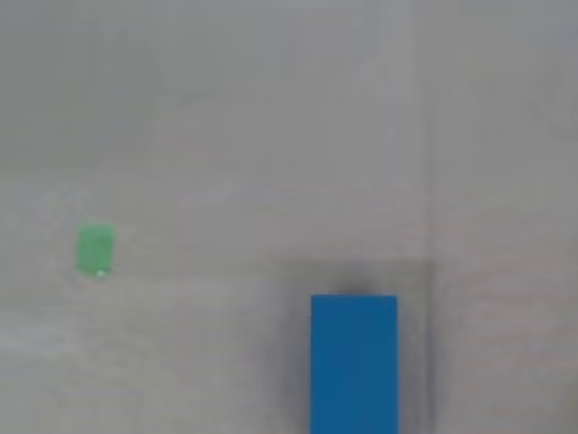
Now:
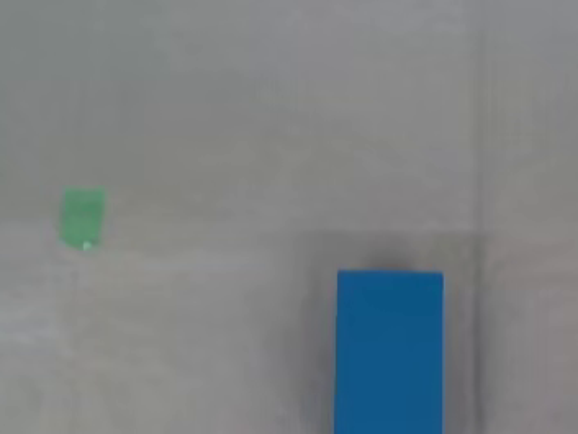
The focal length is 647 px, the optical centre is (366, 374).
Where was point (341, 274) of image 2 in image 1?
[314, 298]
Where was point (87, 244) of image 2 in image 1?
[101, 272]
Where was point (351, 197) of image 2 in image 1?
[322, 230]
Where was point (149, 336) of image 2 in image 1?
[154, 349]
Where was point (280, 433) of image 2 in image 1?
[266, 428]
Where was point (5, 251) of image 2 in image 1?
[30, 278]
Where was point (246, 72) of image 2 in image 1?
[232, 126]
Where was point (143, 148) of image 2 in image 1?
[146, 190]
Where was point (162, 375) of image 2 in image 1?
[166, 382]
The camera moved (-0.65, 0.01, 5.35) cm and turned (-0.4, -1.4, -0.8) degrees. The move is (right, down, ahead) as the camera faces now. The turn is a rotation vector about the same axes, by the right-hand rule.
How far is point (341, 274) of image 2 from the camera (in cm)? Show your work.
Same point in image 1: (314, 298)
Lens distortion: small
Corrected for the turn = (314, 298) rotated by (0.4, 1.4, 0.8) degrees = (331, 293)
Shift in y = 293 - 274 = 19 px
Pixels from centre = 293 - 374 = -81 px
Depth = (focal length * move down - pixels from centre * move ahead) / shift = (647 * 0.01 - (-81) * 5.35) / 19 = (6.47 - (-433.35)) / 19 = 439.82 / 19 = 23.1 cm
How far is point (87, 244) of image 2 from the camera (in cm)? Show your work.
Same point in image 1: (101, 272)
Lens distortion: small
Corrected for the turn = (101, 272) rotated by (0.4, 1.4, 0.8) degrees = (120, 265)
Shift in x = 120 - 87 = 33 px
Pixels from centre = 120 - 366 = -246 px
Depth = (focal length * move right - pixels from centre * move ahead) / shift = (647 * (-0.65) - (-246) * 5.35) / 33 = (-420.55 - (-1316.1)) / 33 = 895.55 / 33 = 27.1 cm
